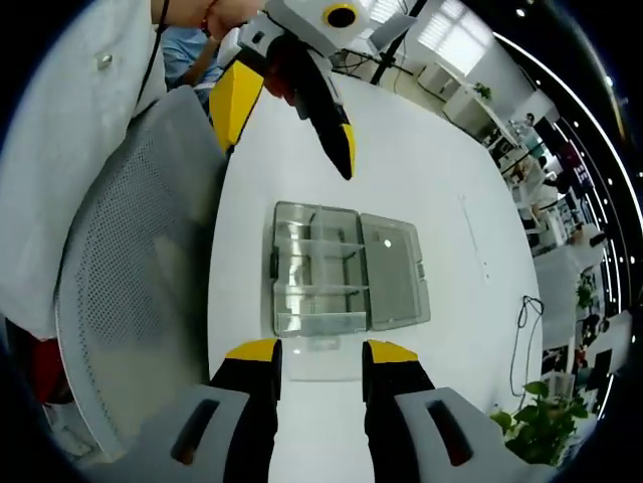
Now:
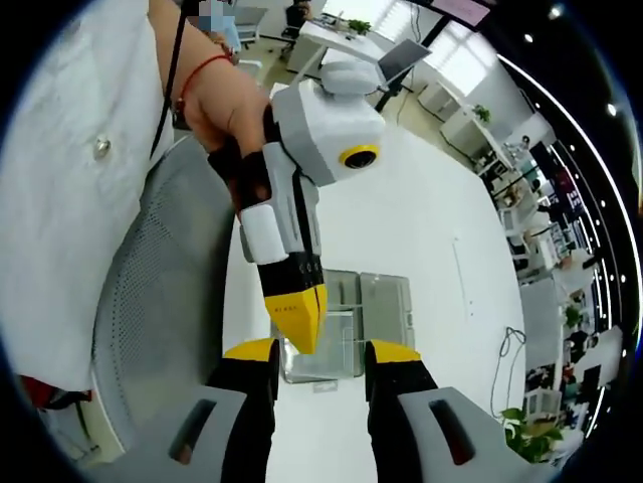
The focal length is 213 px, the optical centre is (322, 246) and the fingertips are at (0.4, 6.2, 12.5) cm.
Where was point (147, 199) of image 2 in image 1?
[133, 138]
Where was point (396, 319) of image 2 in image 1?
[405, 268]
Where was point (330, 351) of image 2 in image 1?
[330, 299]
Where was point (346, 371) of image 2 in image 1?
[348, 326]
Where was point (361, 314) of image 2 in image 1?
[364, 256]
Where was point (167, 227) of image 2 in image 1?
[155, 171]
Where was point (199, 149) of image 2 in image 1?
[189, 98]
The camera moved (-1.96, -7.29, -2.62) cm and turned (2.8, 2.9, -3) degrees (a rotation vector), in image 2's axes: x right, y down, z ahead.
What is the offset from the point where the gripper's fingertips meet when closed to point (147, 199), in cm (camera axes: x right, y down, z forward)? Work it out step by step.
Match in image 1: (133, 138)
Lens distortion: too large to triangulate
Estimated depth: about 15.9 cm
Right of the camera: about -17.8 cm
Down from the camera: about -4.8 cm
From the fingertips = (right, down, depth) - fingertips = (-17.8, -4.8, 15.9) - (0.4, 6.2, 12.5) = (-18.2, -11.0, 3.4) cm
If I closed now, would that point be between the fingertips? no
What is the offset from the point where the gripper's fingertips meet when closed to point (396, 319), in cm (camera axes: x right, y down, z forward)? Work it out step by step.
Match in image 1: (405, 268)
Lens distortion: too large to triangulate
Estimated depth: about 34.3 cm
Right of the camera: about 13.0 cm
Down from the camera: about 12.8 cm
From the fingertips = (right, down, depth) - fingertips = (13.0, 12.8, 34.3) - (0.4, 6.2, 12.5) = (12.6, 6.6, 21.8) cm
If I closed now, would that point be between the fingertips? no
